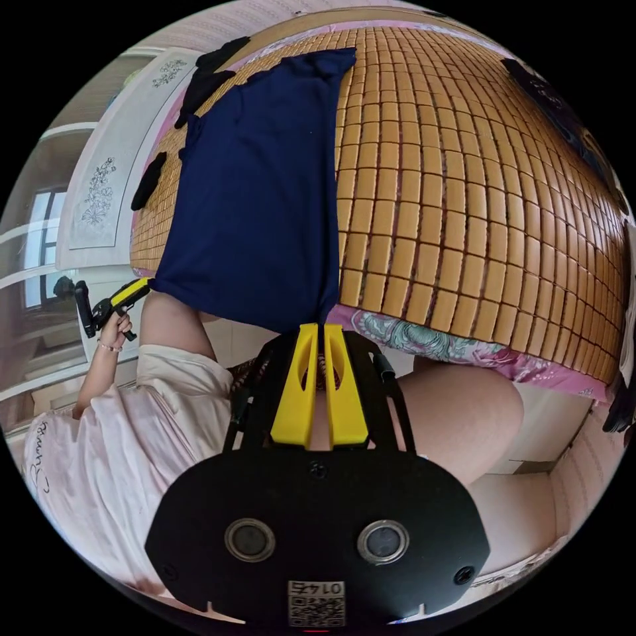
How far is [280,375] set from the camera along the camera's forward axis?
0.263 ft

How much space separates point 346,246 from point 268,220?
111 mm

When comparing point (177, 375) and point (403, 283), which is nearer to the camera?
point (403, 283)

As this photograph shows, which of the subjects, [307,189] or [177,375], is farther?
[177,375]

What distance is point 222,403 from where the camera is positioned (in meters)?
0.283

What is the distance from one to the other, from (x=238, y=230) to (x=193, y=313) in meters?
0.313

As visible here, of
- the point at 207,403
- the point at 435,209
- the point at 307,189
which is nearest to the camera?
the point at 435,209

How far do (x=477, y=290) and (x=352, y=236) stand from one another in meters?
0.137

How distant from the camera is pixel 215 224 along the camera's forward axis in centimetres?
25.2

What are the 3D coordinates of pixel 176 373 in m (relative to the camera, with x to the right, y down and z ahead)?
(-0.269, 0.100, 0.292)

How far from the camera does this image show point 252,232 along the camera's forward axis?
22.6 cm

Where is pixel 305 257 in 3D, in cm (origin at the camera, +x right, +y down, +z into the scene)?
(-1.2, -7.3, 20.2)

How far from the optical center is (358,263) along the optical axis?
0.598 ft

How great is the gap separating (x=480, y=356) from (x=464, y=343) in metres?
0.029

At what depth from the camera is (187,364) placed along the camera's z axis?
326 mm

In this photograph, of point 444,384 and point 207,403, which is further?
point 207,403

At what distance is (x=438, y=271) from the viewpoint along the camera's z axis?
15.0cm

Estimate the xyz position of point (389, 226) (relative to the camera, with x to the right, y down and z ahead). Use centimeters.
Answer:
(7.3, -9.4, 16.2)

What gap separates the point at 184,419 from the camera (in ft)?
0.666

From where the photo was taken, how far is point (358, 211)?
0.567ft

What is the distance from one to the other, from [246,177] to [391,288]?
0.258 meters

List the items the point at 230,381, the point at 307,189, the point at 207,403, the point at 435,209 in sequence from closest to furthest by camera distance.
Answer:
the point at 435,209
the point at 307,189
the point at 207,403
the point at 230,381

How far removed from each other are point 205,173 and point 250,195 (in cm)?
17.3
